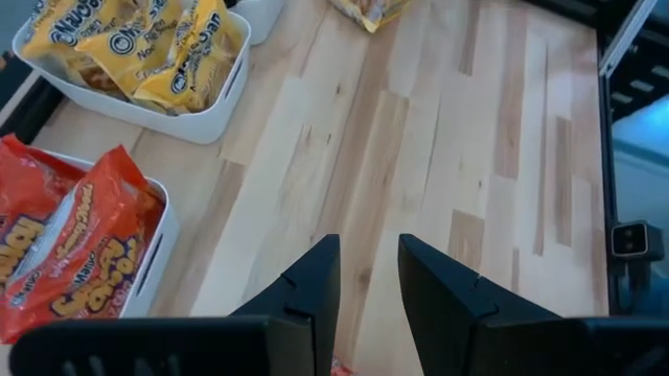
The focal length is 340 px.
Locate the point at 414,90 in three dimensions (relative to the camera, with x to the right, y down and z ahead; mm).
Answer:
(113, -149, 497)

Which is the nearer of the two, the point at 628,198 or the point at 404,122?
the point at 404,122

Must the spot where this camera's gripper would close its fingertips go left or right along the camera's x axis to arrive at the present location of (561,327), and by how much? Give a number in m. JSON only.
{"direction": "right", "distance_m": 0.016}

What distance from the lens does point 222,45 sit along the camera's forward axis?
361mm

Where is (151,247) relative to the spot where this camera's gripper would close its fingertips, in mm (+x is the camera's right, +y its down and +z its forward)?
(-167, 28, 174)

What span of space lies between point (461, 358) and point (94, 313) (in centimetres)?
28.6

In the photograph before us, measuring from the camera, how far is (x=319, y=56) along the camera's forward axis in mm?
484

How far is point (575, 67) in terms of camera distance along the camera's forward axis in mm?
584

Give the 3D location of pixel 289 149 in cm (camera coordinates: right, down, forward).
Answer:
(-6.1, -5.3, 42.6)

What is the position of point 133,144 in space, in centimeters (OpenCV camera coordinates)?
(-23.6, -5.5, 38.9)

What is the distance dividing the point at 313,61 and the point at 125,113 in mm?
247

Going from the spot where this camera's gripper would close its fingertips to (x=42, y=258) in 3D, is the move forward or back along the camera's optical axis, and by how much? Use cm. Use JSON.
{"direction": "forward", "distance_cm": 11.5}

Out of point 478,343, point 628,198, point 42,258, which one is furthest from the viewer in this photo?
point 628,198

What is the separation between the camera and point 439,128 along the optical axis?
1.582 ft

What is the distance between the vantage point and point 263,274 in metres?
0.37

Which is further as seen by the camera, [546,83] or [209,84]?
[546,83]

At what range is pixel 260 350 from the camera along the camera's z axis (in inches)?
1.40

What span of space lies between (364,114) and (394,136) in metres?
0.05

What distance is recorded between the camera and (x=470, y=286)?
70mm

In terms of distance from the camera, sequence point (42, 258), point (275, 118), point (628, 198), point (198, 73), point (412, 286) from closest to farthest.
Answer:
point (412, 286)
point (42, 258)
point (198, 73)
point (275, 118)
point (628, 198)

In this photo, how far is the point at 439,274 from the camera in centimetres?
7.6

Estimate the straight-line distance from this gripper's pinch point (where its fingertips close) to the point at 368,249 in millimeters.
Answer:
299

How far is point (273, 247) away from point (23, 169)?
22.8 cm

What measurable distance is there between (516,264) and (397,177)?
7.50 inches

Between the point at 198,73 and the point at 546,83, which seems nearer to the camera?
the point at 198,73

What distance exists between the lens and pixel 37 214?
266 mm

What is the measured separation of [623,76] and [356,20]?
60.8cm
